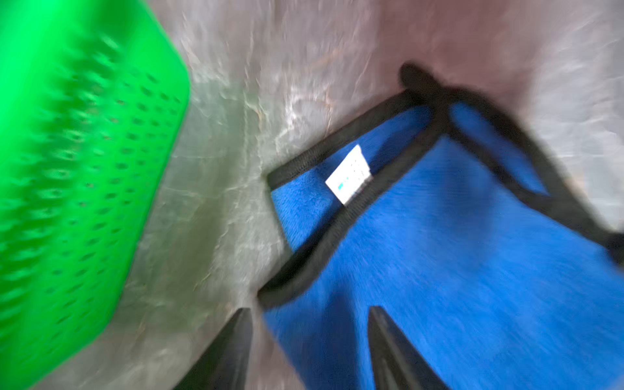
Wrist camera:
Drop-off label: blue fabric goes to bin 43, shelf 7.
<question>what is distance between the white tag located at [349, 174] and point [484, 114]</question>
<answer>8.5 centimetres</answer>
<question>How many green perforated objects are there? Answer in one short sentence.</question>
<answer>There is one green perforated object.</answer>
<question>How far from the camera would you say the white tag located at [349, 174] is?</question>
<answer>12.1 centimetres</answer>
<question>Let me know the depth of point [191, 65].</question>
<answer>15.8 centimetres</answer>
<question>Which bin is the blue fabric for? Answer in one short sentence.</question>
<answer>The blue fabric goes to bin 43.</answer>
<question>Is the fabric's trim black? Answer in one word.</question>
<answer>Yes</answer>
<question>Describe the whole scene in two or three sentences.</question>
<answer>A piece of blue fabric with black edging and a small white tag lies on a shiny, brownish-grey surface. A bright green object with rows of holes stands at the left, and two dark gripper fingers reach in from the bottom.</answer>
